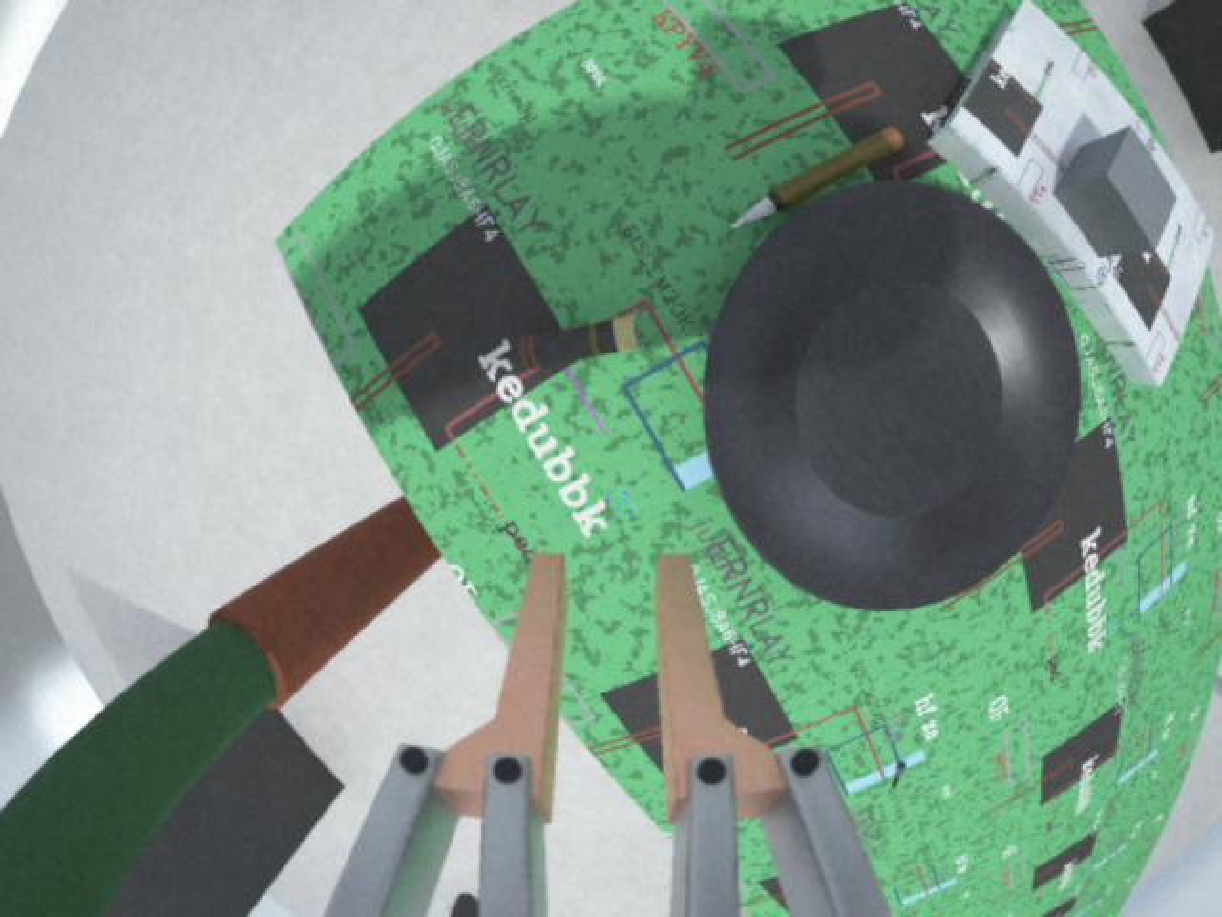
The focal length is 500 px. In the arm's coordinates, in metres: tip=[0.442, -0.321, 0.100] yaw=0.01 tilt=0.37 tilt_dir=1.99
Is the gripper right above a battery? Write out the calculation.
Battery: at (579, 342)
Going straight down, the gripper lands at: (650, 460)
Offset right in the picture ≈ -0.028 m
Offset up in the picture ≈ 0.051 m
Picture right, in the arm's axes = (cos(yaw), sin(yaw)) = (cos(0.01), sin(0.01)) = (1.000, 0.010)
Picture up, in the arm's axes = (-sin(yaw), cos(yaw)) = (-0.010, 1.000)
Move = offset right × picture right + offset up × picture up = -0.028 × (1.000, 0.010) + 0.051 × (-0.010, 1.000) = (-0.029, 0.051) m
Goal = tip + move = (0.442, -0.321) + (-0.029, 0.051) = (0.413, -0.270) m
Length of the move = √((-0.029)² + 0.051²) = 0.059 m
Lined up (within 0.02 m)? 0.059 ≥ 0.02, so no
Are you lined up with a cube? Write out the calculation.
Cube: at (1100, 201)
Going straight down, the gripper lands at: (650, 460)
Offset right in the picture ≈ 0.192 m
Offset up in the picture ≈ 0.129 m
Picture right, in the arm's axes = (cos(yaw), sin(yaw)) = (cos(0.01), sin(0.01)) = (1.000, 0.010)
Picture up, in the arm's axes = (-sin(yaw), cos(yaw)) = (-0.010, 1.000)
Move = offset right × picture right + offset up × picture up = 0.192 × (1.000, 0.010) + 0.129 × (-0.010, 1.000) = (0.191, 0.131) m
Goal = tip + move = (0.442, -0.321) + (0.191, 0.131) = (0.633, -0.190) m
Length of the move = √(0.191² + 0.131²) = 0.232 m
Lined up (within 0.02 m)? 0.232 ≥ 0.02, so no
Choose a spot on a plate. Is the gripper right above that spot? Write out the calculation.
Plate: at (890, 396)
Going straight down, the gripper lands at: (650, 460)
Offset right in the picture ≈ 0.106 m
Offset up in the picture ≈ 0.034 m
Picture right, in the arm's axes = (cos(yaw), sin(yaw)) = (cos(0.01), sin(0.01)) = (1.000, 0.010)
Picture up, in the arm's axes = (-sin(yaw), cos(yaw)) = (-0.010, 1.000)
Move = offset right × picture right + offset up × picture up = 0.106 × (1.000, 0.010) + 0.034 × (-0.010, 1.000) = (0.106, 0.035) m
Goal = tip + move = (0.442, -0.321) + (0.106, 0.035) = (0.548, -0.286) m
Length of the move = √(0.106² + 0.035²) = 0.112 m
Lined up (within 0.02 m)? 0.112 ≥ 0.02, so no
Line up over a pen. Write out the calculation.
Pen: at (825, 174)
Going straight down, the gripper lands at: (650, 460)
Offset right in the picture ≈ 0.073 m
Offset up in the picture ≈ 0.127 m
Picture right, in the arm's axes = (cos(yaw), sin(yaw)) = (cos(0.01), sin(0.01)) = (1.000, 0.010)
Picture up, in the arm's axes = (-sin(yaw), cos(yaw)) = (-0.010, 1.000)
Move = offset right × picture right + offset up × picture up = 0.073 × (1.000, 0.010) + 0.127 × (-0.010, 1.000) = (0.072, 0.128) m
Goal = tip + move = (0.442, -0.321) + (0.072, 0.128) = (0.514, -0.193) m
Length of the move = √(0.072² + 0.128²) = 0.147 m
Lined up before the move (within 0.02 m)? 0.147 ≥ 0.02, so no
